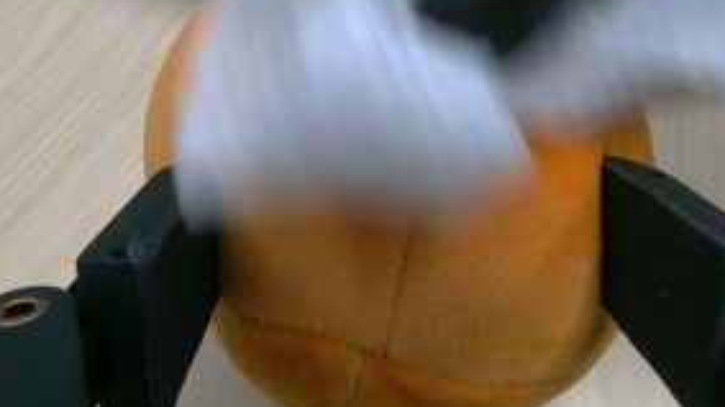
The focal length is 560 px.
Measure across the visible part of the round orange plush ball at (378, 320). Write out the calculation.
Real span ≈ 6.2 cm
Endpoints: (231, 357), (599, 265)
Span in the image = √((599 - 231)² + (357 - 265)²) = 379 px
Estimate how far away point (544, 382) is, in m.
0.09
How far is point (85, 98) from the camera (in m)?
0.25
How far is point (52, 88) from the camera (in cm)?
25.4
